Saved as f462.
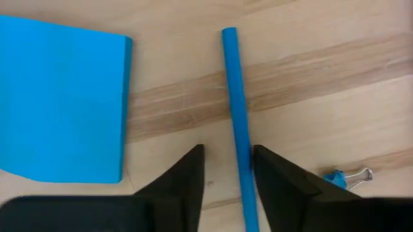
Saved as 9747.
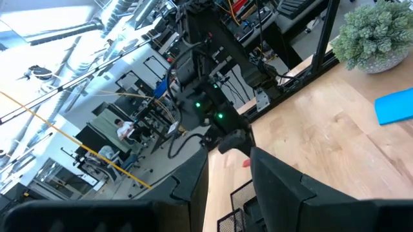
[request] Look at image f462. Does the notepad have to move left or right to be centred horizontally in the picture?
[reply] right
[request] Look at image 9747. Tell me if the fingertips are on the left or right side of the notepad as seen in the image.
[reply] left
